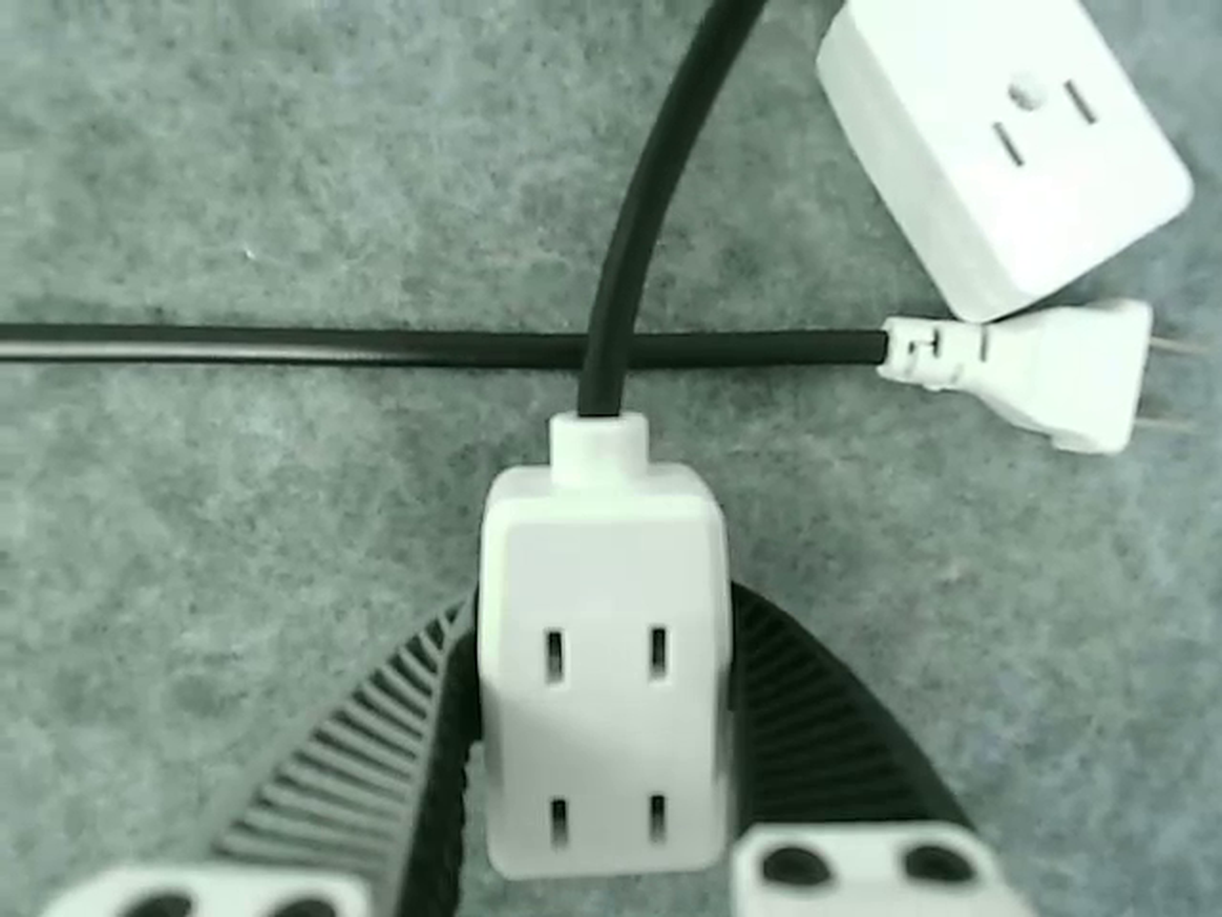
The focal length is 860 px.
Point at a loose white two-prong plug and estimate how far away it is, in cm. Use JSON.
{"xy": [1051, 369], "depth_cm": 13.1}
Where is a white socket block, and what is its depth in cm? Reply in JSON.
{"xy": [602, 669], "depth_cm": 10.2}
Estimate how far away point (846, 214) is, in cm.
13.6
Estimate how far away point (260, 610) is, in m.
0.128
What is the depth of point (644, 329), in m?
0.133
